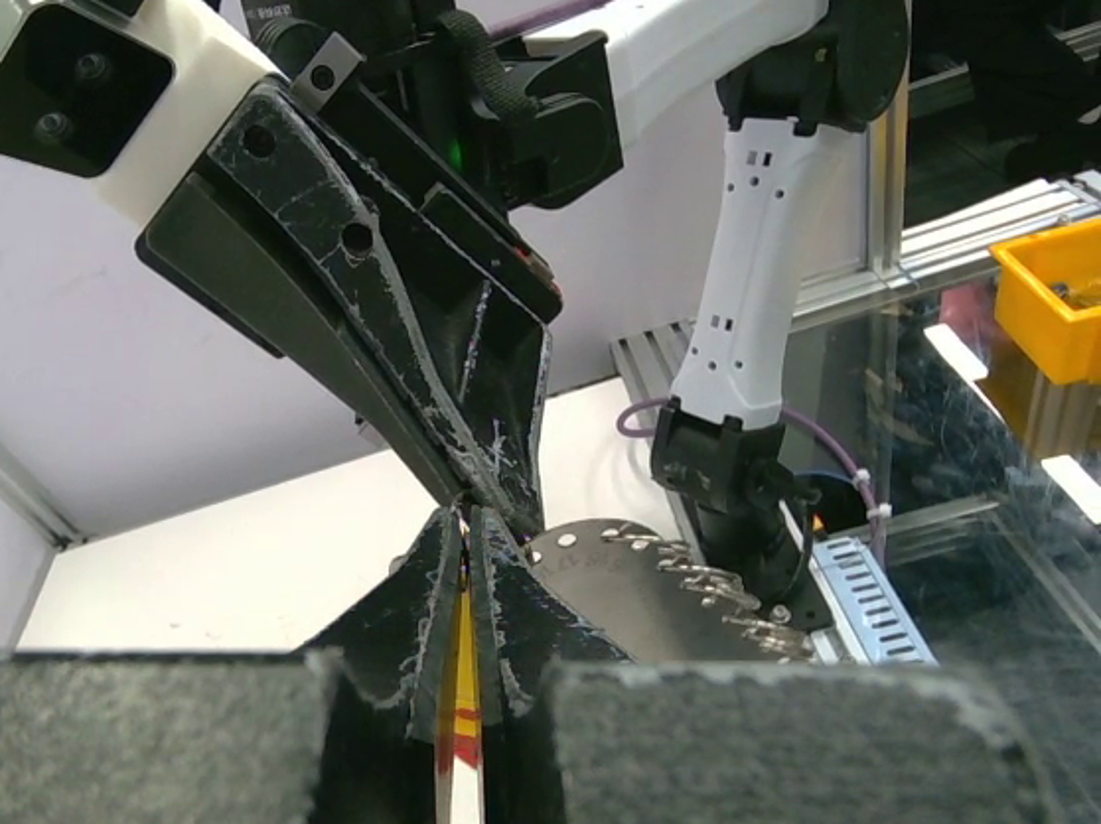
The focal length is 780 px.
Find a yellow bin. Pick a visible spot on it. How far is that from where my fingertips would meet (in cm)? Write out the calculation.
Where the fingertips would meet: at (471, 525), depth ~ 14.9 cm
Yellow bin: at (1050, 265), depth ~ 66.4 cm
Forward = object depth - fingertip depth = 66.4 - 14.9 = 51.5 cm
Right of the fingertips ~ 50.4 cm
Down from the fingertips ~ -16.3 cm
Total distance = sqrt(forward**2 + right**2 + down**2) = sqrt(51.5**2 + 50.4**2 + (-16.3)**2) = 73.9 cm
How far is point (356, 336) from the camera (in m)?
0.187
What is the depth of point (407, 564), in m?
0.111
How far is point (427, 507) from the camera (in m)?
0.772
